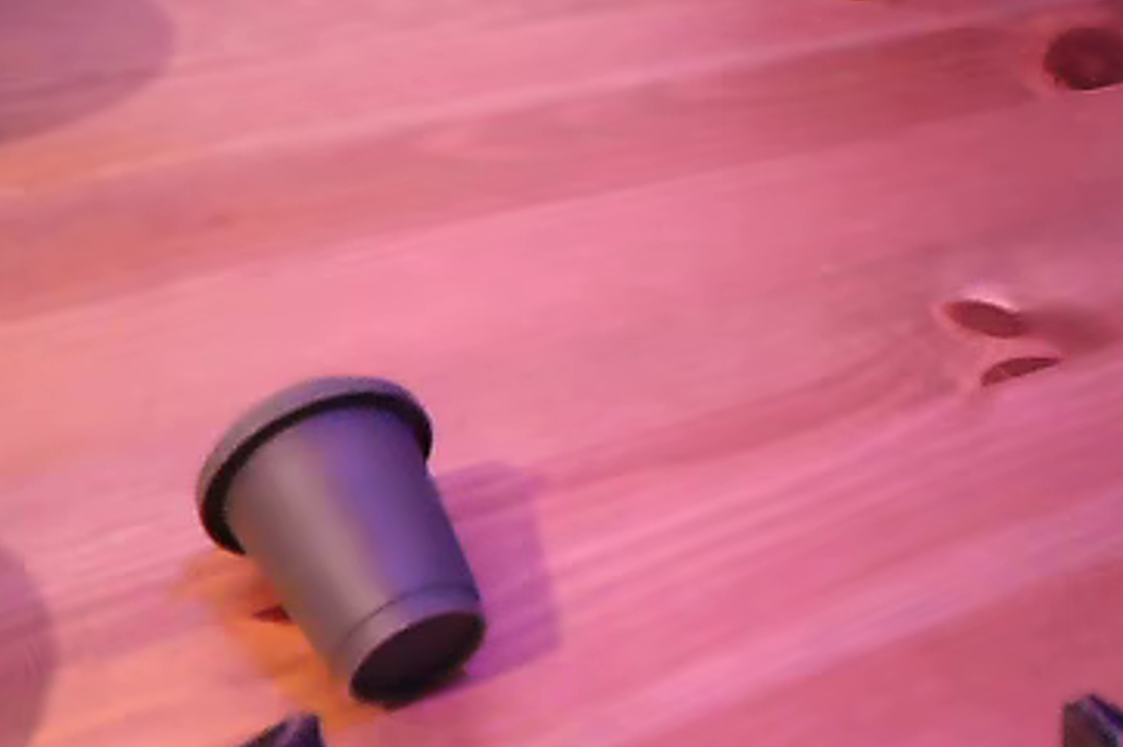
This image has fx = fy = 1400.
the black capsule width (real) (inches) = 1.1
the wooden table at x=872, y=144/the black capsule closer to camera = black capsule
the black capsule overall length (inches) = 1.9
